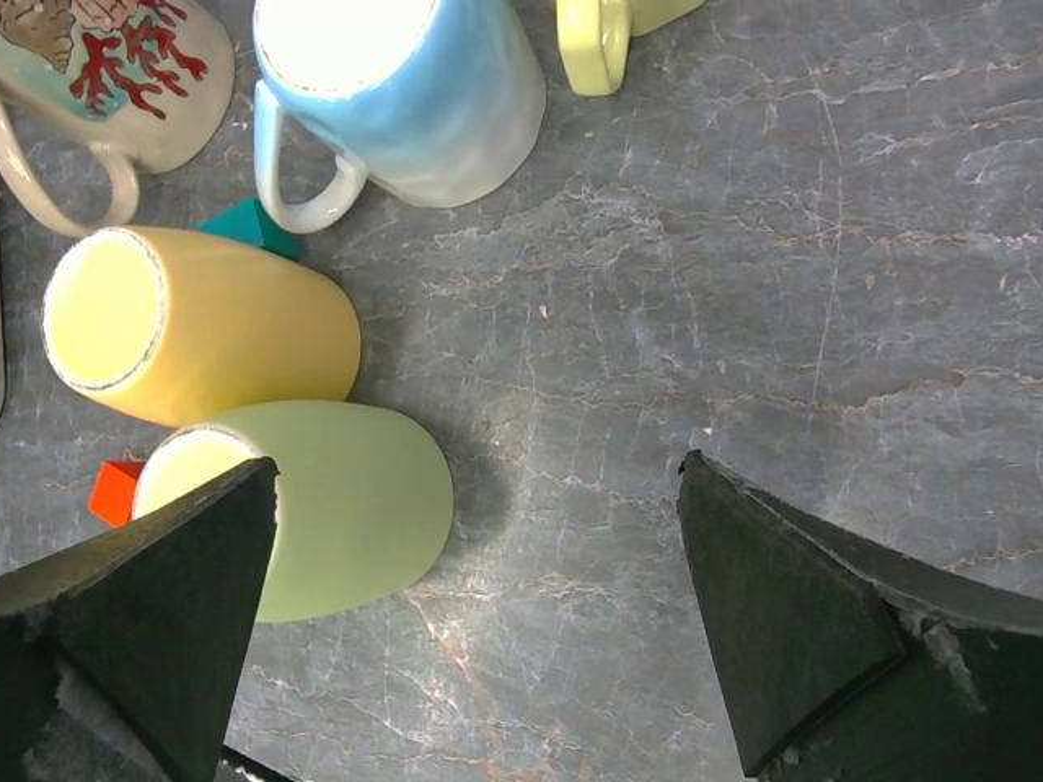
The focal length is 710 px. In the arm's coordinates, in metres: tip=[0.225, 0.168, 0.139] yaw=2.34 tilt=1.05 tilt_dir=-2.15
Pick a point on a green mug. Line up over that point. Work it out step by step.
Green mug: at (364, 484)
Spot straight below the gripper: (600, 477)
Error right in the picture ≈ -0.068 m
Error up in the picture ≈ -0.003 m
Picture right, in the arm's axes = (cos(yaw), sin(yaw)) = (cos(2.34), sin(2.34)) = (-0.696, 0.718)
Picture up, in the arm's axes = (-sin(yaw), cos(yaw)) = (-0.718, -0.696)
Move = error right × picture right + error up × picture up = -0.068 × (-0.696, 0.718) + (-0.003) × (-0.718, -0.696) = (0.049, -0.047) m
Target = tip + move = (0.225, 0.168) + (0.049, -0.047) = (0.274, 0.121) m
Distance to move = √(0.049² + (-0.047)²) = 0.068 m
Lined up already (within 0.02 m)? 0.068 ≥ 0.02, so no
